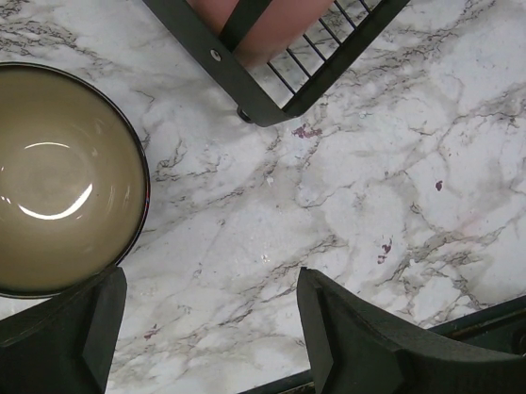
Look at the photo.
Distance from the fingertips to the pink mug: 13.8 cm.
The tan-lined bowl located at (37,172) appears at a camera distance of 24.3 cm.
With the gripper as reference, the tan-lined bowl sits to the left.
